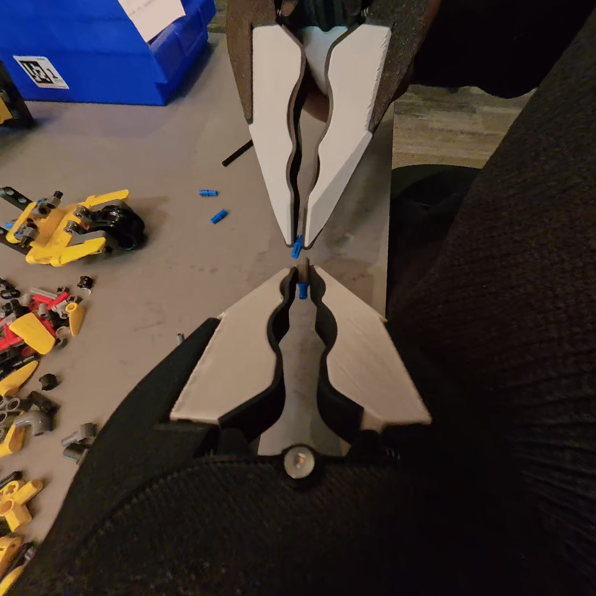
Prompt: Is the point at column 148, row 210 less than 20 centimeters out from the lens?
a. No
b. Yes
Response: a. No

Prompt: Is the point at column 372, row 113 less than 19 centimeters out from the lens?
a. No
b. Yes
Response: b. Yes

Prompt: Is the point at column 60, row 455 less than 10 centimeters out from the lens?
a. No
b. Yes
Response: a. No

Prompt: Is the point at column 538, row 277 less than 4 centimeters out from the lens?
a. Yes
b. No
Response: b. No

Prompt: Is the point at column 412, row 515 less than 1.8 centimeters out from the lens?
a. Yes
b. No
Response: b. No

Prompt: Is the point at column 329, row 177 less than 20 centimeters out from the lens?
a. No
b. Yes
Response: b. Yes

